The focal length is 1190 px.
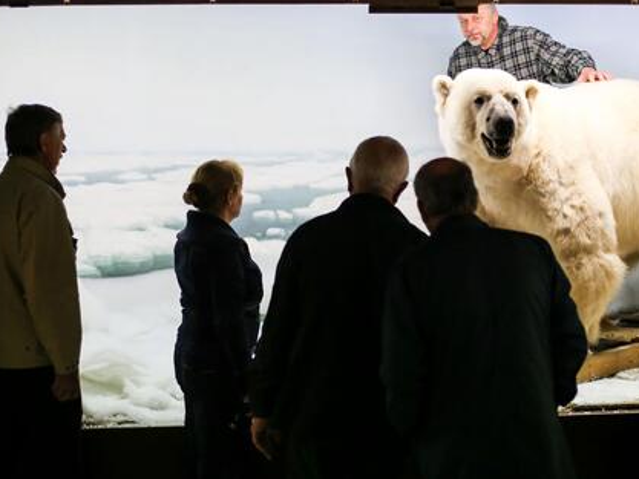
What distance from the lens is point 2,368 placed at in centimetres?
415

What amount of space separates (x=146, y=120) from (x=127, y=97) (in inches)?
4.6

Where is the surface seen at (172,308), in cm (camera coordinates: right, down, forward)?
(-60, 28, 486)

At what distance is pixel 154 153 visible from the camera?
4842 mm

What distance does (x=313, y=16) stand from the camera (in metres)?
4.86

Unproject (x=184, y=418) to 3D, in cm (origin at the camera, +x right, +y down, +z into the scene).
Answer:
(-53, 70, 468)

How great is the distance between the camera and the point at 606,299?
4983mm

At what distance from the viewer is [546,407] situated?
10.3ft

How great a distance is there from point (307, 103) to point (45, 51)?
3.49 ft

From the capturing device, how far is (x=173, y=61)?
4848 mm

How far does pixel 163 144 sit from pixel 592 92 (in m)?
1.82

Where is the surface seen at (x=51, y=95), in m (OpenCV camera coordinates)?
(-1.07, -0.58, 4.79)

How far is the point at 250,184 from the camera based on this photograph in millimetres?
4864

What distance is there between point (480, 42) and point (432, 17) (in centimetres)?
22

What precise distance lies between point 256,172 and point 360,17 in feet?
2.52

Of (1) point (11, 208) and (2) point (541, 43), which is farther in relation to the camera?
(2) point (541, 43)

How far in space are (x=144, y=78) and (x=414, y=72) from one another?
1.11 metres

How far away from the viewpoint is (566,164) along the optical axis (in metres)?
4.98

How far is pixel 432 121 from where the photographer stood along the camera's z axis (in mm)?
4952

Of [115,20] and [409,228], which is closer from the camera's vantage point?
[409,228]
